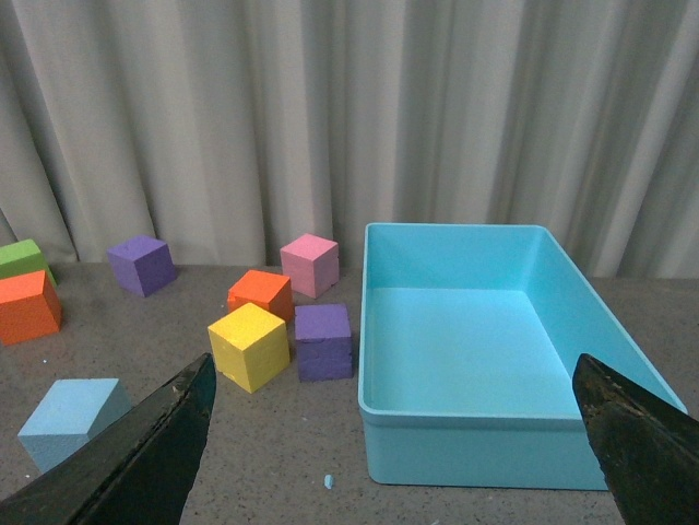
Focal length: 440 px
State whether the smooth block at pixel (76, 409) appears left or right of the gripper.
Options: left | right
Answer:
left
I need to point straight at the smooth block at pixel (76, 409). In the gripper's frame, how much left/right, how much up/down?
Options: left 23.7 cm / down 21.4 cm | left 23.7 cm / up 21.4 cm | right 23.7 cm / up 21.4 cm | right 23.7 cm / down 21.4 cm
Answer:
left 23.7 cm / down 21.4 cm
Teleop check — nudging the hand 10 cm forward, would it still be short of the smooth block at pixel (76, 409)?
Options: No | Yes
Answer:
Yes
